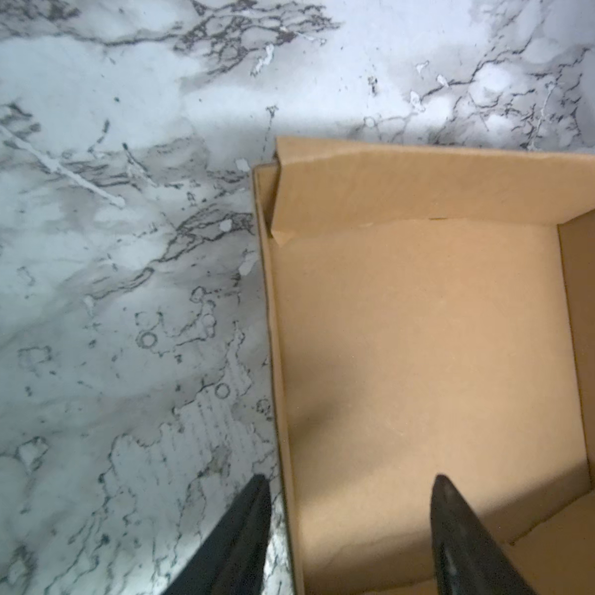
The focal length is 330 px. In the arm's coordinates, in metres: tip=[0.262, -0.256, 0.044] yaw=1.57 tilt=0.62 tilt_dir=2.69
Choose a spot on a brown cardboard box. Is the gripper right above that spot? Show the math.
Brown cardboard box: pixel (540, 323)
Where the gripper would land: (316, 454)
Error right in the image ~ 0.112 m
Error up in the image ~ 0.048 m
Image right, in the arm's axes = (cos(yaw), sin(yaw)) = (cos(1.57), sin(1.57)) = (0.001, 1.000)
Image up, in the arm's axes = (-sin(yaw), cos(yaw)) = (-1.000, 0.001)
Move = error right * image right + error up * image up = 0.112 * (0.001, 1.000) + 0.048 * (-1.000, 0.001) = (-0.048, 0.112) m
Goal = tip + move = (0.262, -0.256) + (-0.048, 0.112) = (0.214, -0.144) m
Length of the move = sqrt((-0.048)**2 + 0.112**2) = 0.122 m
Lined up (within 0.02 m)? 0.122 >= 0.02, so no
